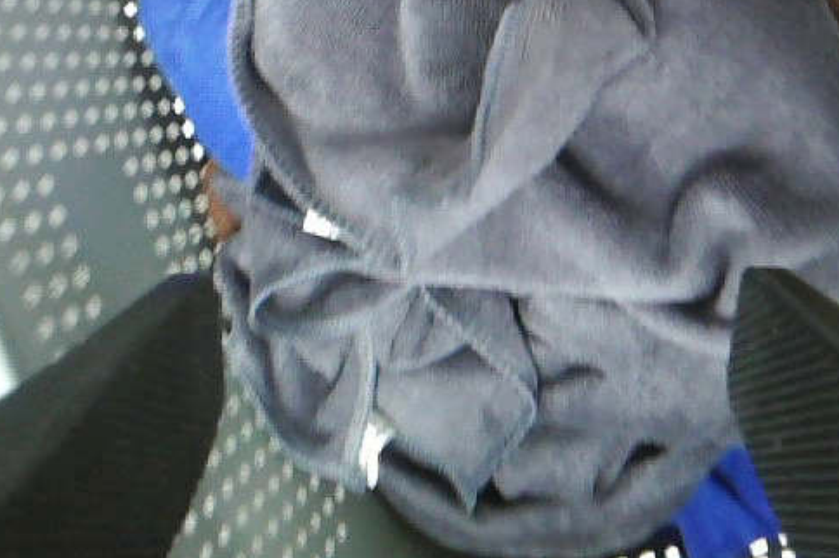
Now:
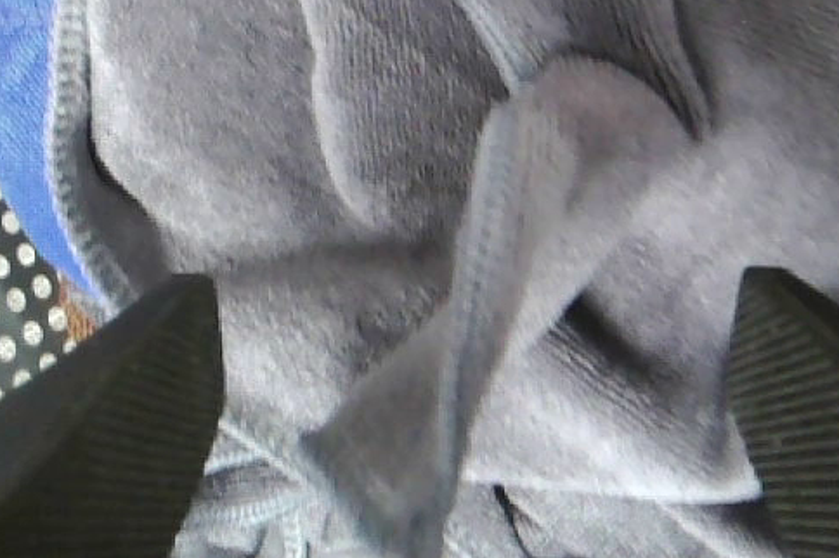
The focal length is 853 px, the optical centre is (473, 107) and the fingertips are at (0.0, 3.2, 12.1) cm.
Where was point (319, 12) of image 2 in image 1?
out of view
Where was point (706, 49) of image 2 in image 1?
out of view
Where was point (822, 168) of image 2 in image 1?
[725, 54]
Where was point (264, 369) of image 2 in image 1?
[361, 197]
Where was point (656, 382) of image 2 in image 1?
[622, 211]
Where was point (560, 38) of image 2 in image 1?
out of view
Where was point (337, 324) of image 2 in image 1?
[409, 167]
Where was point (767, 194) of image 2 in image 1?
[696, 79]
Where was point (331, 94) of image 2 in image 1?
[413, 12]
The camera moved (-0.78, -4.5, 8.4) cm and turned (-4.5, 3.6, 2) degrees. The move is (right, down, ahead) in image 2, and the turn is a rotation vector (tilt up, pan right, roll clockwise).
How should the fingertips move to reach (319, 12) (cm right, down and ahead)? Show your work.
Same point in image 1: out of view, so can't triangulate
Depth by eye ≈ 16.3 cm
Right of the camera = (x - centre x) · depth / focal length = (319 - 473) · 16.3 / 853 = -2.9 cm
Down from the camera = (y - centre y) · depth / focal length = (12 - 107) · 16.3 / 853 = -1.8 cm
Offset = (right, down, depth) - fingertips = (-2.9, -1.8, 16.3) - (0.0, 3.2, 12.1) = (-2.9, -5.0, 4.2) cm
Would the fingertips close on that exact spot? no
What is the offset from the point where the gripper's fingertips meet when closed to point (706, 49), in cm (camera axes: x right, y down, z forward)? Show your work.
Same point in image 1: out of view, so can't triangulate
Depth by eye ≈ 14.8 cm
Right of the camera = (x - centre x) · depth / focal length = (706 - 473) · 14.8 / 853 = 4.0 cm
Down from the camera = (y - centre y) · depth / focal length = (49 - 107) · 14.8 / 853 = -1.0 cm
Offset = (right, down, depth) - fingertips = (4.0, -1.0, 14.8) - (0.0, 3.2, 12.1) = (4.0, -4.2, 2.7) cm
Would the fingertips close on that exact spot? no
